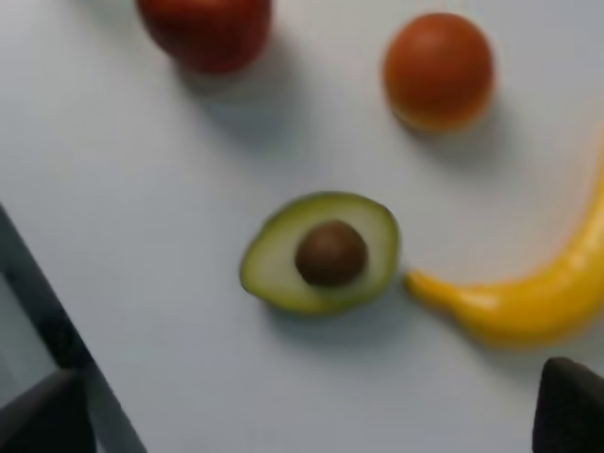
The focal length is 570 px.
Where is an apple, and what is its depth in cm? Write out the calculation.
Position in the image: (208, 28)
Edge pixels: (151, 36), (266, 36)
Size in the image = 266 - 151 = 115 px
True size ≈ 6.5 cm
Depth = focal length × true size / size in the image = 570 × 6.5 / 115 = 32.2 cm
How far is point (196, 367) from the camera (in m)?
0.344
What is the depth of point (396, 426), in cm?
33.7
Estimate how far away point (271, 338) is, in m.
0.345
